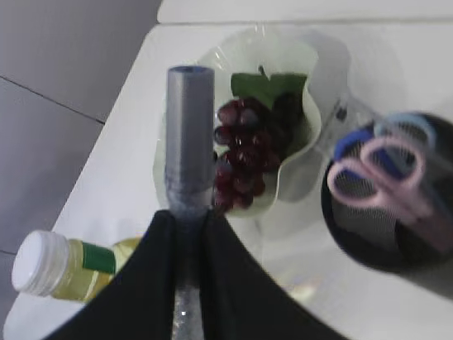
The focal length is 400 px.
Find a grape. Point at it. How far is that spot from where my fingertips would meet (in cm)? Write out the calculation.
Where the fingertips would meet: at (186, 222), depth ~ 12.1 cm
Grape: at (227, 114), depth ~ 36.0 cm
Forward = object depth - fingertip depth = 36.0 - 12.1 = 23.9 cm
Right of the fingertips ~ 3.4 cm
Down from the fingertips ~ -4.5 cm
Total distance = sqrt(forward**2 + right**2 + down**2) = sqrt(23.9**2 + 3.4**2 + (-4.5)**2) = 24.6 cm
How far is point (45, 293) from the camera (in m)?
0.273
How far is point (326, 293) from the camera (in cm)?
32.6
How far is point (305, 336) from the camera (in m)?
0.062
